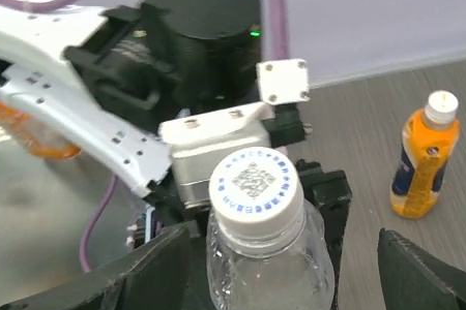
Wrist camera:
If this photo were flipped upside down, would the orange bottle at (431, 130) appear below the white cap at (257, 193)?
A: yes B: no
A
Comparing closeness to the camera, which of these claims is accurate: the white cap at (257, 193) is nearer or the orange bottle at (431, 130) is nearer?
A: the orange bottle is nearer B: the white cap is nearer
B
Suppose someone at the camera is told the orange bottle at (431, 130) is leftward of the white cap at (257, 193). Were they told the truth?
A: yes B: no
B
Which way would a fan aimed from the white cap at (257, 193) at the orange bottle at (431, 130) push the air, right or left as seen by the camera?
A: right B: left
A
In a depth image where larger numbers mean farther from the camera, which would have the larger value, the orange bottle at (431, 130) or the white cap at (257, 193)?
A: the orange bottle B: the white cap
A
